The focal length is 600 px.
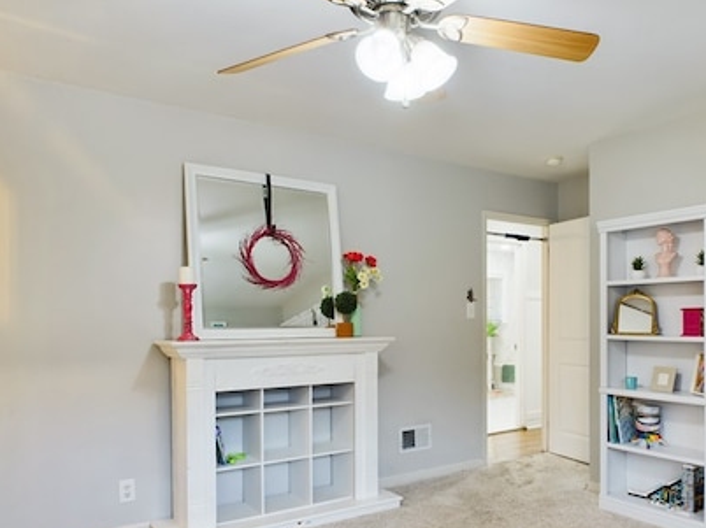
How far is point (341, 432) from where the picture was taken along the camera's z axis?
12.3 feet

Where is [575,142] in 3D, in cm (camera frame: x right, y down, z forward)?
(149, -81, 392)

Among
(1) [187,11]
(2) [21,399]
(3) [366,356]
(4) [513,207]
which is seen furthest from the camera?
(4) [513,207]

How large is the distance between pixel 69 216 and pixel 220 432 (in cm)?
140

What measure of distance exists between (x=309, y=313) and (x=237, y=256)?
1.82ft

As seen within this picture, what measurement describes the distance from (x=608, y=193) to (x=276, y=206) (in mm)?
2137

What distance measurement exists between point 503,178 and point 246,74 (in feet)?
8.02

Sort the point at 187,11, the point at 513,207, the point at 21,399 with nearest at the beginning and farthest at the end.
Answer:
1. the point at 187,11
2. the point at 21,399
3. the point at 513,207

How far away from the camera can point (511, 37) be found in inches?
71.4

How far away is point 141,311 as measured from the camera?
11.3 ft

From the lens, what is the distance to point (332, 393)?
3752mm

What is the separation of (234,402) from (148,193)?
1.25 metres

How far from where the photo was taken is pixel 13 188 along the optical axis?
3194 millimetres

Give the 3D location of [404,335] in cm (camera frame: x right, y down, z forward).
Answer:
(38, 51, 426)

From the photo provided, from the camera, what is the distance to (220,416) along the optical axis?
334 cm

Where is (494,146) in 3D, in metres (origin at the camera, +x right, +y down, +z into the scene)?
(0.97, -0.80, 4.06)

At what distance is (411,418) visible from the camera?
13.9 feet

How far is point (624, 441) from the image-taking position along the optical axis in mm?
3407

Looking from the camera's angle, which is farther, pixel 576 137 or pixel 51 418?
pixel 576 137

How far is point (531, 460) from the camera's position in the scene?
465cm

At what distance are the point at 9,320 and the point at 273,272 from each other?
4.35 ft

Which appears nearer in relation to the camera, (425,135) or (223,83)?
(223,83)

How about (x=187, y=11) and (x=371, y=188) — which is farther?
(x=371, y=188)
